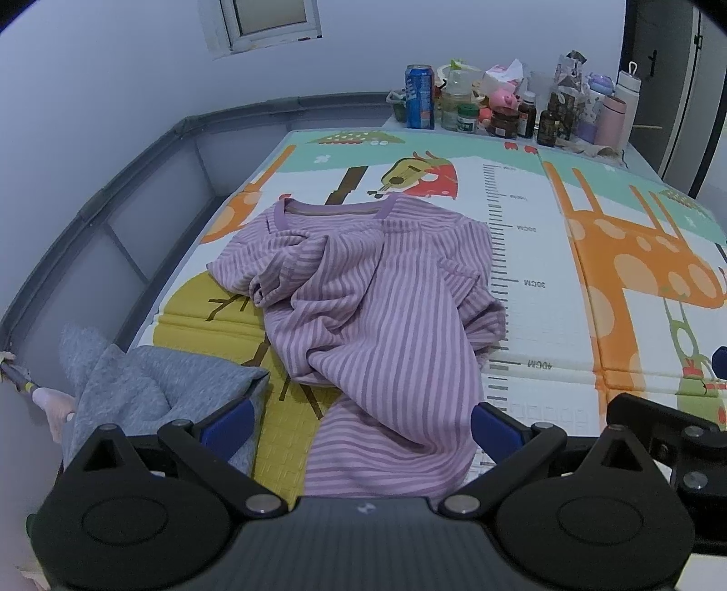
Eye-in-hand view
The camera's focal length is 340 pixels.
Query: How far back from the lens is pixel [83, 302], in mm?
Result: 1078 mm
Query: Pixel [576, 314] is how far from the camera, in mm?
Result: 345 mm
Query: If I'm looking through this camera, how far away is pixel [246, 418], in mm?
Result: 127 mm
Query: How far is pixel [86, 246] away from pixel [316, 82], in mm?
Result: 1257 mm
Query: Check: pixel [316, 82] nearer than 3000 mm to camera?
Result: Yes
Query: what's the real distance pixel [246, 418] to pixel [83, 302]
Measure in mm.
Result: 1503 mm
